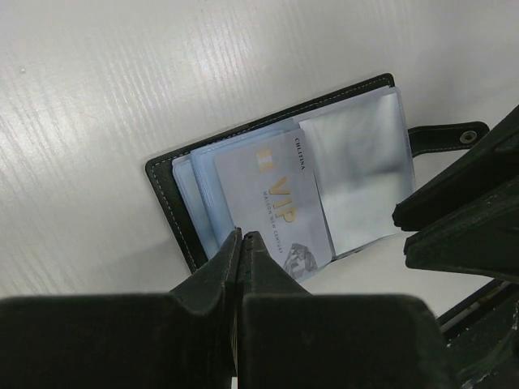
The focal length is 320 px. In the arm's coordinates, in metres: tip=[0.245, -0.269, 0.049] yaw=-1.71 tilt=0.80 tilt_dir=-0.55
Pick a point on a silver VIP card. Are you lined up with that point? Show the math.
Silver VIP card: at (268, 180)
Going straight down, the gripper lands at: (232, 226)
Offset right in the image ≈ 0.020 m
Offset up in the image ≈ 0.025 m
Image right, in the arm's axes = (cos(yaw), sin(yaw)) = (cos(-1.71), sin(-1.71)) = (-0.139, -0.990)
Image up, in the arm's axes = (-sin(yaw), cos(yaw)) = (0.990, -0.139)
Move = offset right × image right + offset up × image up = 0.020 × (-0.139, -0.990) + 0.025 × (0.990, -0.139) = (0.022, -0.023) m
Goal = tip + move = (0.245, -0.269) + (0.022, -0.023) = (0.267, -0.292) m
Distance to move = √(0.022² + (-0.023)²) = 0.032 m
Lined up (within 0.02 m)? 0.032 ≥ 0.02, so no
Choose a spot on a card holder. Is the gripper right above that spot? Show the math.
Card holder: at (436, 138)
Going straight down, the gripper lands at: (232, 226)
Offset right in the image ≈ 0.146 m
Offset up in the image ≈ 0.050 m
Image right, in the arm's axes = (cos(yaw), sin(yaw)) = (cos(-1.71), sin(-1.71)) = (-0.139, -0.990)
Image up, in the arm's axes = (-sin(yaw), cos(yaw)) = (0.990, -0.139)
Move = offset right × image right + offset up × image up = 0.146 × (-0.139, -0.990) + 0.050 × (0.990, -0.139) = (0.029, -0.151) m
Goal = tip + move = (0.245, -0.269) + (0.029, -0.151) = (0.274, -0.420) m
Distance to move = √(0.029² + (-0.151)²) = 0.154 m
Lined up (within 0.02 m)? 0.154 ≥ 0.02, so no
